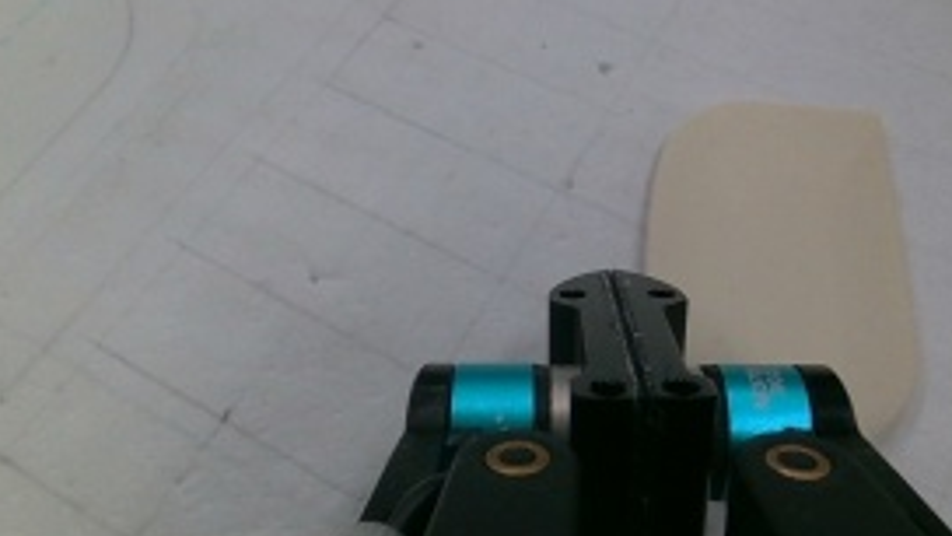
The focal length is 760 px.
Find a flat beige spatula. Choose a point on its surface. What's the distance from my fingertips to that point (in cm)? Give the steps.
Where the fingertips would meet: pixel (600, 351), depth ~ 11.4 cm
Flat beige spatula: pixel (789, 257), depth ~ 12.5 cm
Ahead = object depth - fingertip depth = 12.5 - 11.4 = 1.1 cm
Right of the fingertips ~ 3.2 cm
Down from the fingertips ~ -1.5 cm
Straight-line distance = sqrt(ahead**2 + right**2 + down**2) = sqrt(1.1**2 + 3.2**2 + (-1.5)**2) = 3.7 cm
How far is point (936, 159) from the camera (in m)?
0.135
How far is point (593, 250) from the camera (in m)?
0.124
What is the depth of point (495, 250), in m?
0.124
